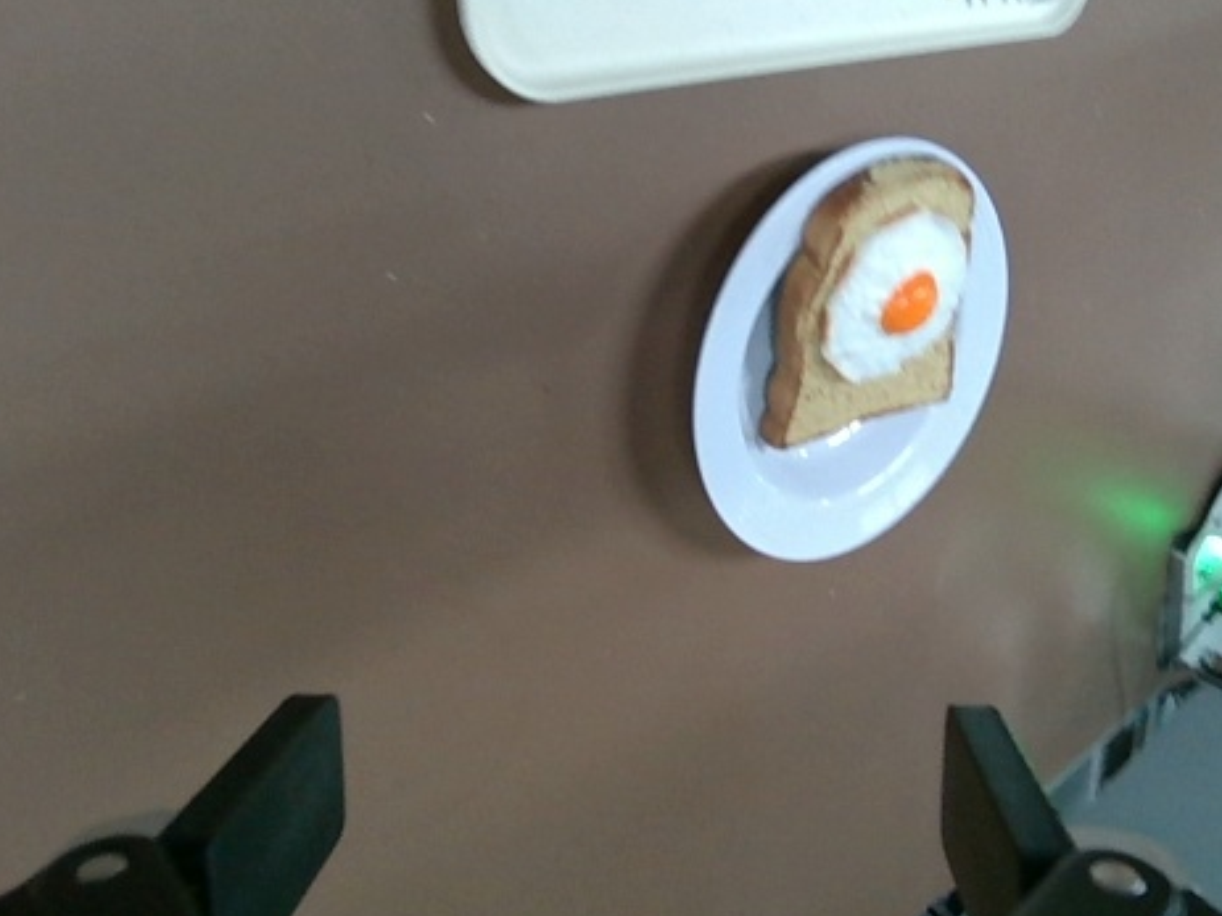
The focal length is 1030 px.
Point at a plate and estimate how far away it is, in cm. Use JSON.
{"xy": [816, 500], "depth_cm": 54.0}
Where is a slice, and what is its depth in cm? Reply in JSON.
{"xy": [893, 209], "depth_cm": 46.8}
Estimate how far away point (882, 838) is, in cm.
75.0
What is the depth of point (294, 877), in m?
0.135
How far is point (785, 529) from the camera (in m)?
0.523
